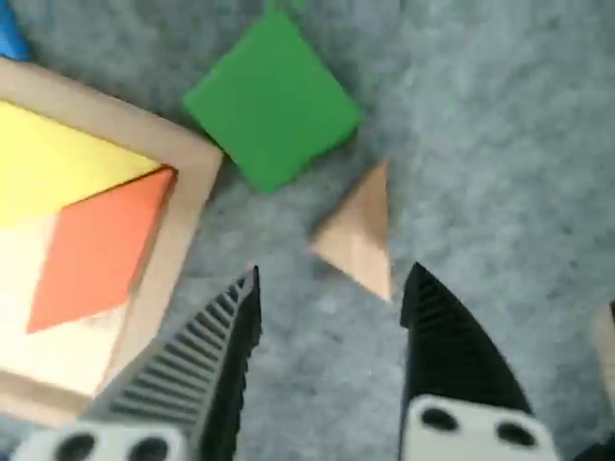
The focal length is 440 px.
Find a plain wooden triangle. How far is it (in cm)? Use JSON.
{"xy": [360, 235], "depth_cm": 12.8}
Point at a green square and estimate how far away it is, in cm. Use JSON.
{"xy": [271, 96], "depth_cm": 11.4}
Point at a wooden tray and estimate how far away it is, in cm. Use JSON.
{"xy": [184, 202], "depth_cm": 12.6}
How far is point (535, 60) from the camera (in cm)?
11.8
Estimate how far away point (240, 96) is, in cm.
11.4
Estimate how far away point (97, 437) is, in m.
0.069
